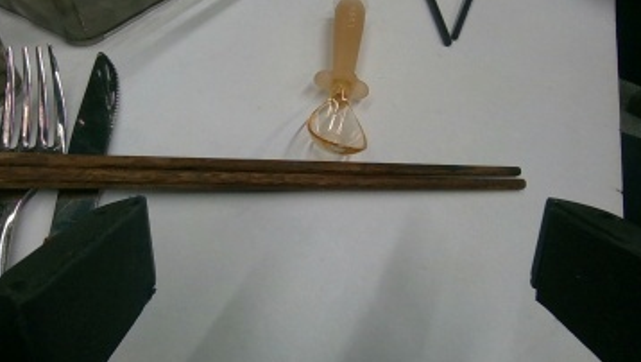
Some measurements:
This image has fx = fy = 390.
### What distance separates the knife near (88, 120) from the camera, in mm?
About 158 mm.

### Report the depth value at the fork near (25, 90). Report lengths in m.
About 0.162 m.

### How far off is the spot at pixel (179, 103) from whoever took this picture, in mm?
About 177 mm.

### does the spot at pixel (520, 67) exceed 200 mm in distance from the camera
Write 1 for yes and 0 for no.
1

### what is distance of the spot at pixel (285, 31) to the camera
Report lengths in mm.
About 228 mm.

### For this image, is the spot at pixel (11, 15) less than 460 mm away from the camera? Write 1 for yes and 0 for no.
1

